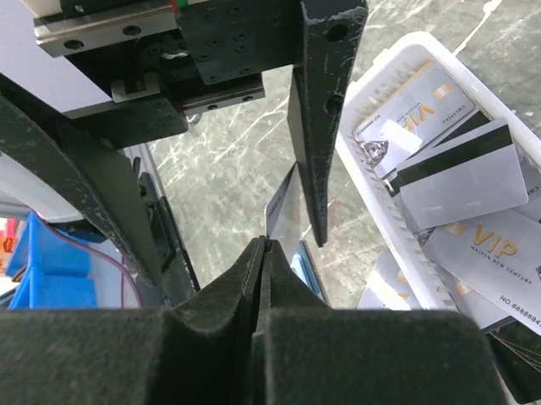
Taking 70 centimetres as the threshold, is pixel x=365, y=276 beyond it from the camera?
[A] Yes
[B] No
[B] No

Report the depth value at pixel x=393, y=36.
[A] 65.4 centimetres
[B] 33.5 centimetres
[B] 33.5 centimetres

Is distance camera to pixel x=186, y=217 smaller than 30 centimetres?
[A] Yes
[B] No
[B] No

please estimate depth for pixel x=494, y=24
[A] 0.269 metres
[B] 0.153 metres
[A] 0.269 metres

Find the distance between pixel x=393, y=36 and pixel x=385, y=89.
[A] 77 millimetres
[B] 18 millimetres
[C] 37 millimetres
[A] 77 millimetres

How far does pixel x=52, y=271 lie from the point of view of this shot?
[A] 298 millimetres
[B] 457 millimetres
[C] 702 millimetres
[C] 702 millimetres

